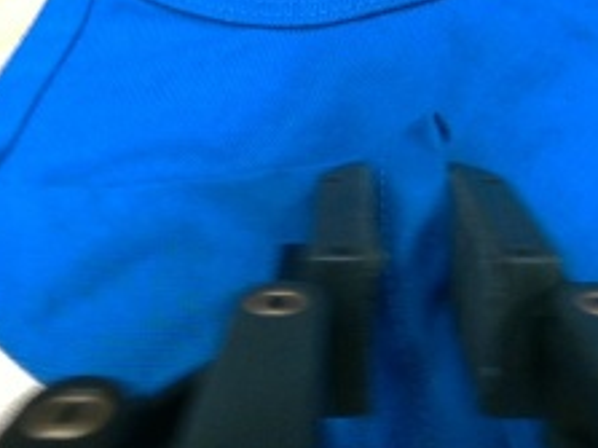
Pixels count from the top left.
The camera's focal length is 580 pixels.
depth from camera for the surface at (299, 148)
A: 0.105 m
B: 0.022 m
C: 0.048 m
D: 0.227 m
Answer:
A
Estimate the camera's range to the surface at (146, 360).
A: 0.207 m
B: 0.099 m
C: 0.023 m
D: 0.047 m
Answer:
B
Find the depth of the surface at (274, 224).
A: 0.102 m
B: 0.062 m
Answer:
A
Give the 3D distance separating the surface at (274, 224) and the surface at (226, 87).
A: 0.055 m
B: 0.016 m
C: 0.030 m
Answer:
C
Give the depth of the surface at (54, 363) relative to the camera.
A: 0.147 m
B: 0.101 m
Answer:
B
